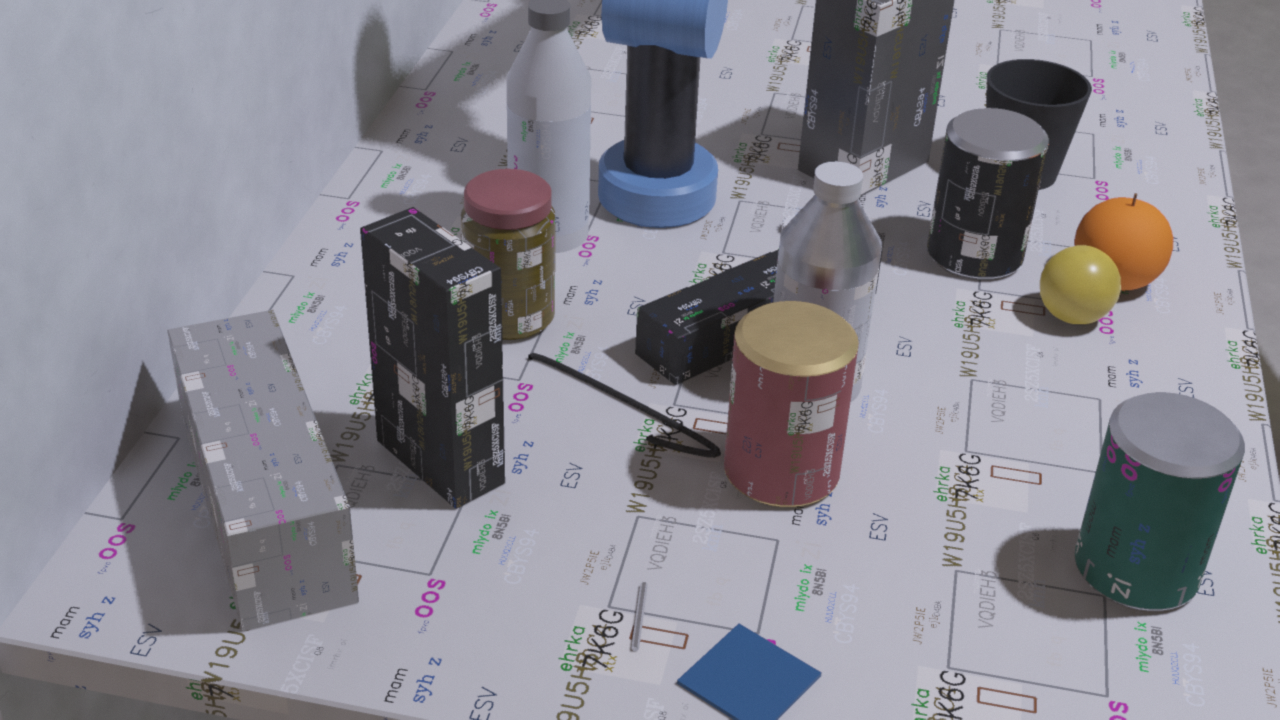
1. In the actual world, the bottle located at (x=552, y=118) is how far from the jar located at (x=515, y=243)? Reply in plain English.
Estimated: 4.9 in.
2. The point at (x=275, y=523) is how far from the camera? Reply in plain English.
It's roughly 34.2 in from the lens.
3. the depth at the bottle located at (x=552, y=118)? Reply in plain English.
Around 45.6 in.
4. Range to the jar located at (x=515, y=243)? Reply in plain English.
Approximately 42.6 in.
5. Give me the range from the camera to the point at (x=615, y=84). Reply in plain English.
The camera is 57.3 in from the point at (x=615, y=84).
6. Which one is more distant from the lens: the point at (x=687, y=620) or the point at (x=840, y=93)? Reply in plain English.
It's the point at (x=840, y=93).
7. Next: the point at (x=619, y=487) or the point at (x=850, y=132), which is closer to the camera? Reply in plain English.
The point at (x=619, y=487) is the nearer one.
8. What's the distance to the point at (x=530, y=166) from the camera position? Reply in plain English.
46.6 in or so.
